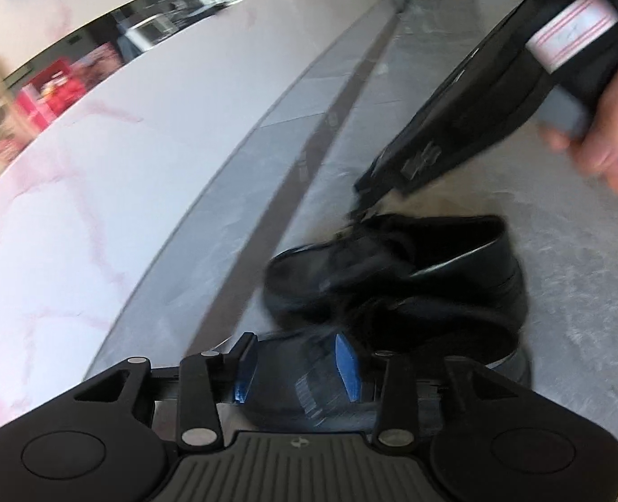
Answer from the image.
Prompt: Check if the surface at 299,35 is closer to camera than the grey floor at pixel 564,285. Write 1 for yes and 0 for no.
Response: 0

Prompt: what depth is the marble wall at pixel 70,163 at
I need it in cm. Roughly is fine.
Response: From the lens, the marble wall at pixel 70,163 is about 40 cm away.

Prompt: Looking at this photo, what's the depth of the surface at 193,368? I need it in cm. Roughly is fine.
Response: The camera sees the surface at 193,368 at a depth of 9 cm.

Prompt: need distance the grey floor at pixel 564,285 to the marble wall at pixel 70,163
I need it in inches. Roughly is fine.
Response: The 3D distance between the grey floor at pixel 564,285 and the marble wall at pixel 70,163 comes to 24 in.

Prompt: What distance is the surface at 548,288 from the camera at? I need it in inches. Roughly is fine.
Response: The camera is separated from the surface at 548,288 by 9 in.

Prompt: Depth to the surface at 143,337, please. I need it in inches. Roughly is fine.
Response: The surface at 143,337 sits 16 in from the camera.

